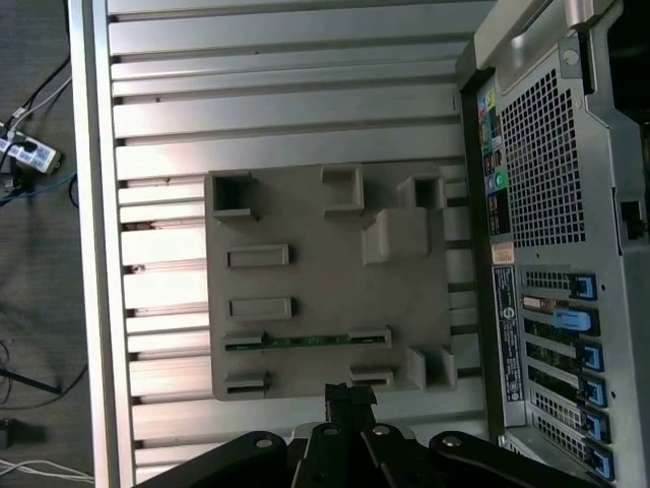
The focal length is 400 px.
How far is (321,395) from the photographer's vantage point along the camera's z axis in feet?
1.192

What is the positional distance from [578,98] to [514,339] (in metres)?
0.209

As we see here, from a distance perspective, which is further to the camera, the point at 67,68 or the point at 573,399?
the point at 67,68

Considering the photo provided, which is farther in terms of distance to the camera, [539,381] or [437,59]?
[437,59]

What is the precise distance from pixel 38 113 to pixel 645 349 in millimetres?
1505

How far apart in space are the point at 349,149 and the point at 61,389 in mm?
1224

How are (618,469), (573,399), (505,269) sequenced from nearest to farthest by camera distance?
(618,469)
(573,399)
(505,269)

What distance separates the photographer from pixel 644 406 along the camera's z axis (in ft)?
0.669

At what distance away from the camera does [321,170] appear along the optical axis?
1.092 ft

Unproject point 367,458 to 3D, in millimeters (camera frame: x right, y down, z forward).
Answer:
(12, 58, 113)

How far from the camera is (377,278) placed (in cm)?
36.5

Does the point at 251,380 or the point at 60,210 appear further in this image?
the point at 60,210

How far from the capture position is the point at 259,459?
103 millimetres

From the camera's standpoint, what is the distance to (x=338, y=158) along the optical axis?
0.375m

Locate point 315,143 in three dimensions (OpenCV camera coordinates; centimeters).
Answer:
(-0.7, -9.9, 37.6)

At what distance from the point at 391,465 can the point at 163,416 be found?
12.90 inches

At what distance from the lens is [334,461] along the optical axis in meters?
0.097

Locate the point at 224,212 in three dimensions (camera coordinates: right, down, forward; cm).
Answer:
(-8.0, -3.0, 32.7)

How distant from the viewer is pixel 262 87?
37.8 cm

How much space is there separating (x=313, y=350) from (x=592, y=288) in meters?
0.221

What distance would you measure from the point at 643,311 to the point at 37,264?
4.576 feet

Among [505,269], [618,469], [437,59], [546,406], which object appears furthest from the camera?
[437,59]

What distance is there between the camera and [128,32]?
0.376 metres
